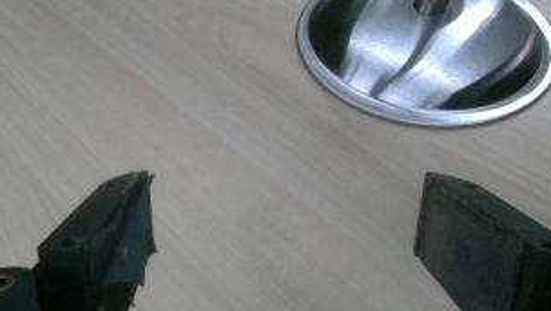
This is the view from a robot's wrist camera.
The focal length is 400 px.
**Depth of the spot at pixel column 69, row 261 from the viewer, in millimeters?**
61 mm

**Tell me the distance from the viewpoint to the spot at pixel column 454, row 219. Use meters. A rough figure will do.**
0.09 m

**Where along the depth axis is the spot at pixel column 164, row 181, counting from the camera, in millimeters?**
191 mm

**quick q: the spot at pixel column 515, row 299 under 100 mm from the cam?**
yes

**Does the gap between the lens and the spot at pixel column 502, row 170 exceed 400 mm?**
no

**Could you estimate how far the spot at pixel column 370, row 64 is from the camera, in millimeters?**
225 mm

